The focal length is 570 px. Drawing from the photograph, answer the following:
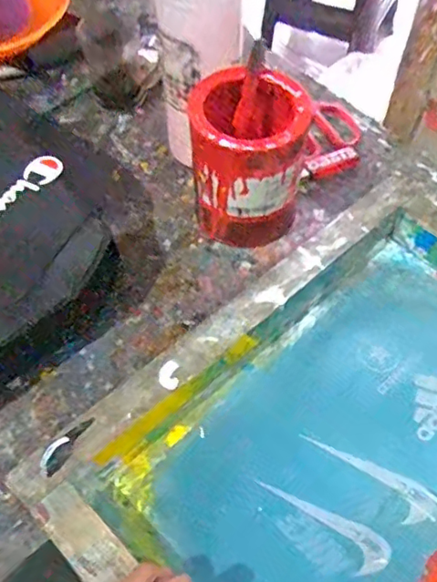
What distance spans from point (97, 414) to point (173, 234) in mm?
242

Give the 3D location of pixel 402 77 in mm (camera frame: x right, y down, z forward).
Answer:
(240, -275, 749)

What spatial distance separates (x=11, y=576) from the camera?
430mm

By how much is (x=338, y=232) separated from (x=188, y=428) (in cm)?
23.9

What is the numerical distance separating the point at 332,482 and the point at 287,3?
1.891 m

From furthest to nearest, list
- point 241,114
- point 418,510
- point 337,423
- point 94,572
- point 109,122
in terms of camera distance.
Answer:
point 109,122 > point 241,114 > point 337,423 > point 418,510 > point 94,572

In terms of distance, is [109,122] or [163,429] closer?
[163,429]

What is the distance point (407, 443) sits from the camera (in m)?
0.484

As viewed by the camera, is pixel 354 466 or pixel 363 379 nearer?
pixel 354 466

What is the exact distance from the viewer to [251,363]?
0.526m

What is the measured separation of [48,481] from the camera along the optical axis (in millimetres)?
423

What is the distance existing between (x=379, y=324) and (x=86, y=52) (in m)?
0.513

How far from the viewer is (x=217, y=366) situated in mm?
491

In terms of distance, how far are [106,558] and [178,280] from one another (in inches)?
11.31

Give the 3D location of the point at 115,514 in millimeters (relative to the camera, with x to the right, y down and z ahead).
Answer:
(-82, 178, 445)

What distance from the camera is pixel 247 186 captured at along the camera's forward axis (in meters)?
0.531

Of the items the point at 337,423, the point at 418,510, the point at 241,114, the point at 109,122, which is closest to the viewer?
the point at 418,510

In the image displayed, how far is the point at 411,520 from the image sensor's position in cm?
44.4

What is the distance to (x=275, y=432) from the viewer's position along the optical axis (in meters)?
0.495

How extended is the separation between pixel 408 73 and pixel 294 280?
0.380m

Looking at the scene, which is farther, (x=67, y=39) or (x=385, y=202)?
(x=67, y=39)

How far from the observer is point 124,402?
0.462 meters

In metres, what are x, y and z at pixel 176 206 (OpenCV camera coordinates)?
(-0.046, -0.093, 0.647)
